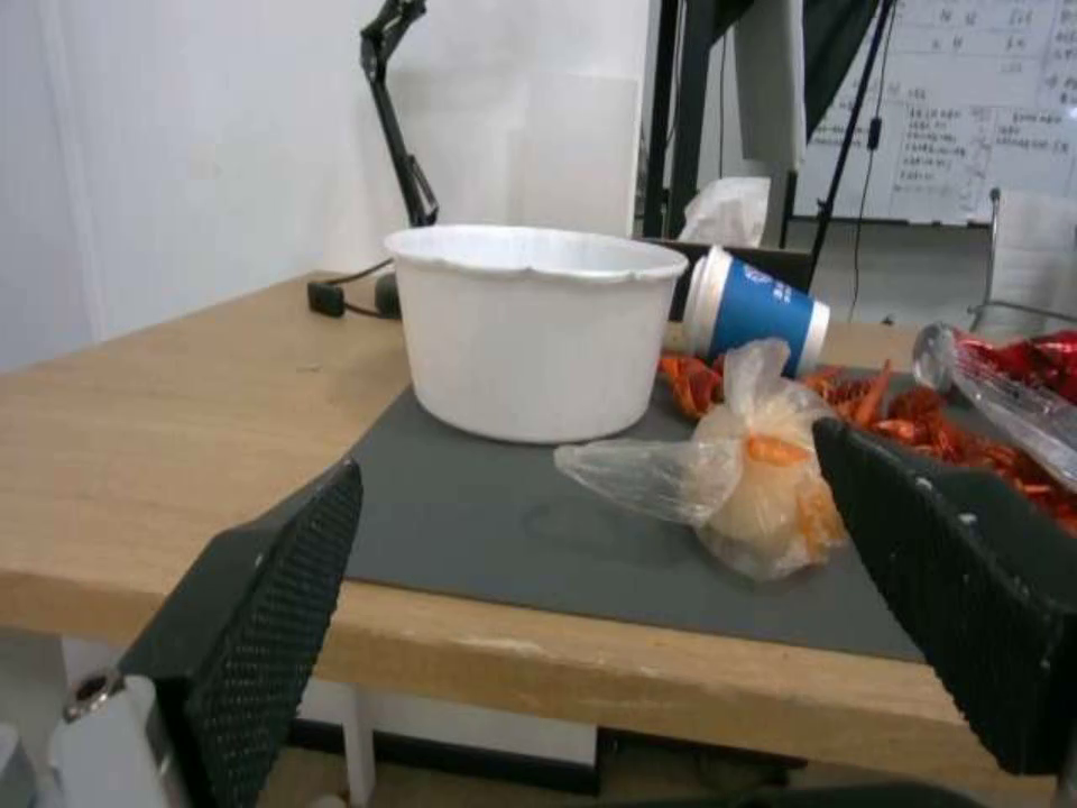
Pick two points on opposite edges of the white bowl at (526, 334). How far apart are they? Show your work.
Actual size ≈ 17.9 cm
Edges: (404, 323), (660, 347)
Size in the image = √((660 − 404)² + (347 − 323)²) = 257 px
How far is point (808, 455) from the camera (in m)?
0.248
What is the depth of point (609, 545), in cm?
28.0
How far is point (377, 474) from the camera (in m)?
0.331
